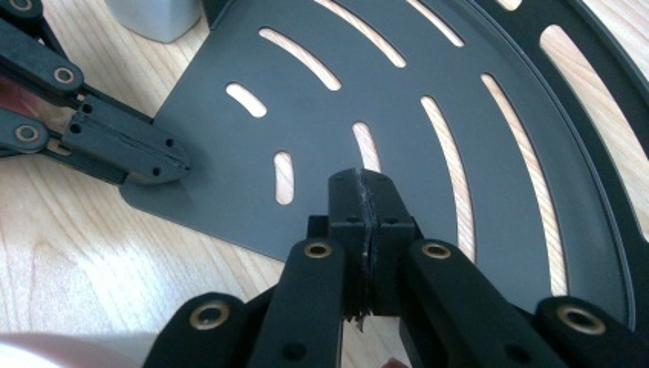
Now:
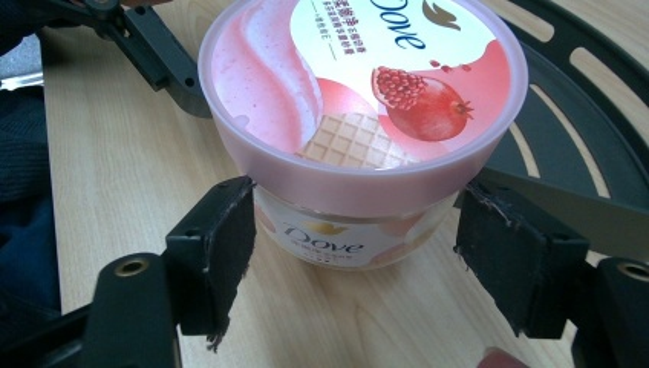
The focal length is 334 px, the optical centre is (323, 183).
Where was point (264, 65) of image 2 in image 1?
out of view
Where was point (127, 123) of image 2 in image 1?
out of view
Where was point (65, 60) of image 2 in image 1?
out of view
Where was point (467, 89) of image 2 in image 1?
out of view
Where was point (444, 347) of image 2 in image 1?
out of view
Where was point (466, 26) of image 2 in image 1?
out of view
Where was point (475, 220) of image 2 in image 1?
on the gripper
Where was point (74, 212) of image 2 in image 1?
out of view
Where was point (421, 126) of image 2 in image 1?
out of view
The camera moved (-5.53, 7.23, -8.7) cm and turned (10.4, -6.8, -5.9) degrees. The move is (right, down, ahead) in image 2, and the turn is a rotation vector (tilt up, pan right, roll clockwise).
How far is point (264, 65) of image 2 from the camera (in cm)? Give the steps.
Same point in image 1: out of view, so can't triangulate
Depth by eye ≈ 8.5 cm
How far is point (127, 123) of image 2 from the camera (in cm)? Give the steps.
Same point in image 1: out of view, so can't triangulate
Depth by eye ≈ 22.1 cm
